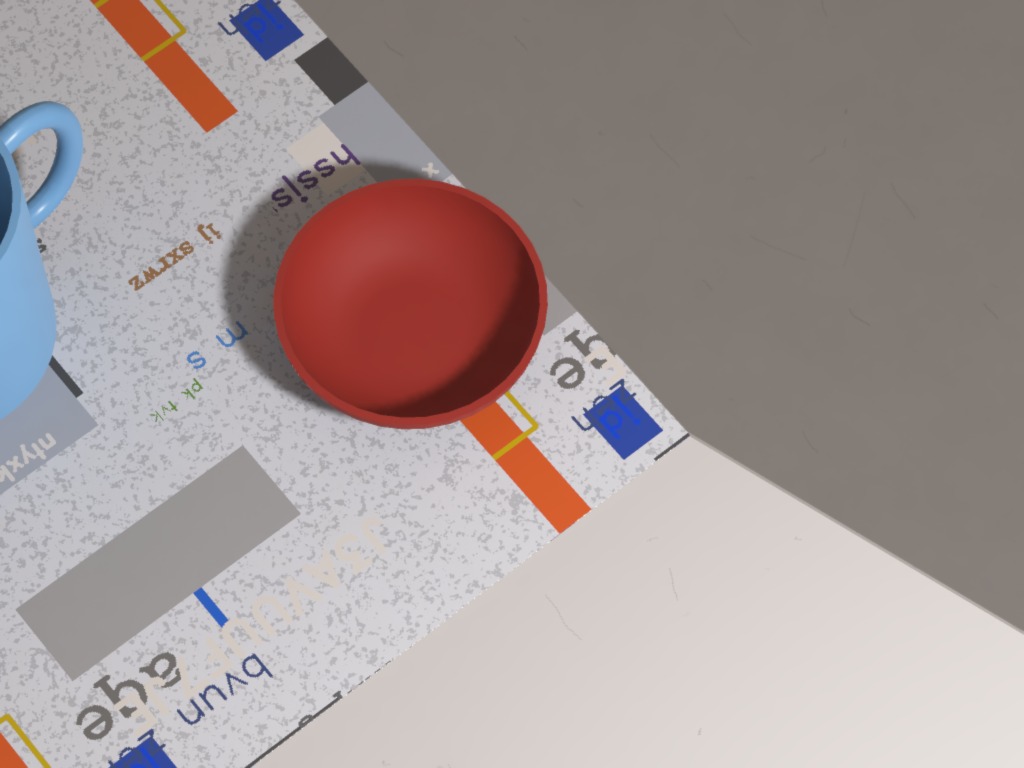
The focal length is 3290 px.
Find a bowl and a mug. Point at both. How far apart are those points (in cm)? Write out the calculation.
Bowl: pixel (410, 303), depth ≈ 125.6 cm
Mug: pixel (21, 252), depth ≈ 117.1 cm
Difference in the image plane ≈ 13.7 cm
Depth difference = 125.6 − 117.1 = 8.5 cm
Total distance = √(difference in the image plane² + depth difference²) = √(13.7² + 8.5²) = 16.1 cm
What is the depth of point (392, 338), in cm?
125.0
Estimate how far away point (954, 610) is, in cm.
121.0
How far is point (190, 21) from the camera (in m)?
1.313
